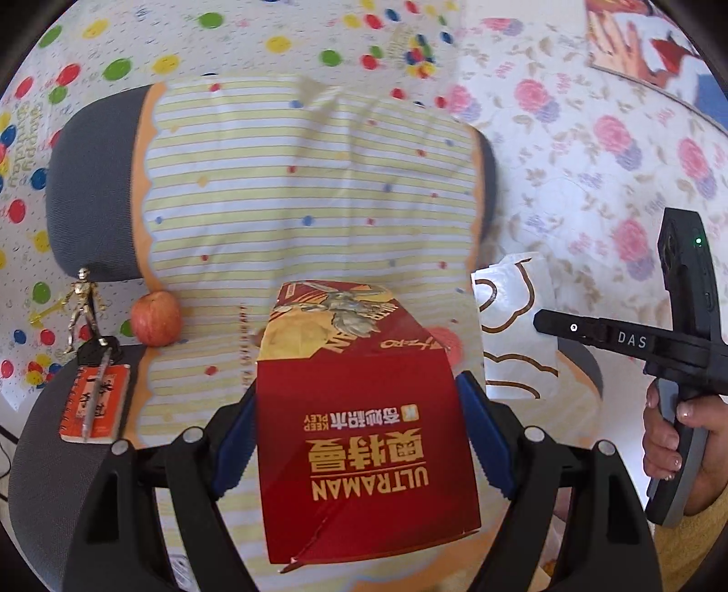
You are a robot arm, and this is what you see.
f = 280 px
(1) Let me know the depth of the red carton located at 364,437.
(A) 19.1 cm
(B) 9.4 cm
(C) 38.8 cm
Solution: (B) 9.4 cm
(2) Does the camera see the apple located at 157,319 at a greater distance than the spot at 442,411?
(A) Yes
(B) No
Solution: (A) Yes
(3) From where this photo was taken, how far away is the spot at 175,241?
(A) 16.6 cm
(B) 49.1 cm
(C) 28.5 cm
Solution: (C) 28.5 cm
(4) The striped cloth located at 282,182 is it farther from camera than the spot at 412,159?
(A) Yes
(B) No
Solution: (B) No
(5) What's the spatial distance between the apple located at 157,319 and the striped cloth located at 282,182?
(A) 22.8 cm
(B) 14.5 cm
Solution: (A) 22.8 cm
(6) Distance from camera: which is greater, the spot at 512,300 or the spot at 588,426?
(A) the spot at 512,300
(B) the spot at 588,426
Solution: (B) the spot at 588,426
(7) Distance of the spot at 175,318 from the lens?
(A) 8.8 cm
(B) 29.9 cm
(C) 16.2 cm
(D) 55.3 cm
Solution: (B) 29.9 cm
